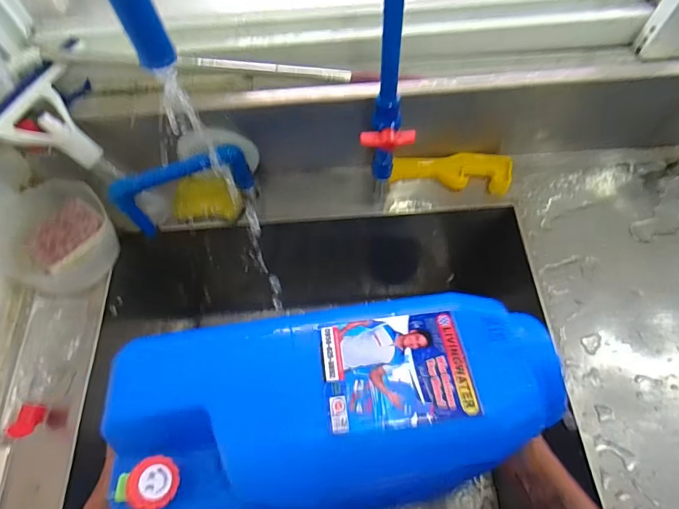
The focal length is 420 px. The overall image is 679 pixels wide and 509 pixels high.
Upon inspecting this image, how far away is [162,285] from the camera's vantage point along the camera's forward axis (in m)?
0.696

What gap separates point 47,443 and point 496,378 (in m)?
0.535

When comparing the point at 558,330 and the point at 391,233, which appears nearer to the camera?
the point at 558,330

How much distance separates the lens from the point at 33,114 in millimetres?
514

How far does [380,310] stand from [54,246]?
463 millimetres

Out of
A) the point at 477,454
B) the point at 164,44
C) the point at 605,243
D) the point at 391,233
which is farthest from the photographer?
the point at 391,233

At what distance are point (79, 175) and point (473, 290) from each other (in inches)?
27.45

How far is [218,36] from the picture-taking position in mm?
565

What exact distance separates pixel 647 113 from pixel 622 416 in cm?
46.6

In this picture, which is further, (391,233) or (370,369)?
(391,233)

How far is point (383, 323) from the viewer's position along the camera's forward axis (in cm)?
40.5

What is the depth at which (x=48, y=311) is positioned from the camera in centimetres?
57.1

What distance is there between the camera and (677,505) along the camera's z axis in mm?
463

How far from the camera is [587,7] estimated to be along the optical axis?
22.16 inches

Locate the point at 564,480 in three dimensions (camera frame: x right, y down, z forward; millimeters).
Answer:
(217, 219, 405)

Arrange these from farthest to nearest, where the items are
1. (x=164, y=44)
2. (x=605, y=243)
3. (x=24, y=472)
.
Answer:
(x=605, y=243)
(x=24, y=472)
(x=164, y=44)

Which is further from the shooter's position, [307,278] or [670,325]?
[307,278]

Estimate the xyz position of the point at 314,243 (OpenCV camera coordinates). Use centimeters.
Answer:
(-6.0, -2.7, 100.1)

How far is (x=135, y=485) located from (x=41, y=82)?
1.659 ft

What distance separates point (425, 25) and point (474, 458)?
0.546 meters

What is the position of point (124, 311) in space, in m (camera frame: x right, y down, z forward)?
(-0.318, 0.084, 0.620)

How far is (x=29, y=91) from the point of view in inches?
20.85

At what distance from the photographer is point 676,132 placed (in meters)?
0.660
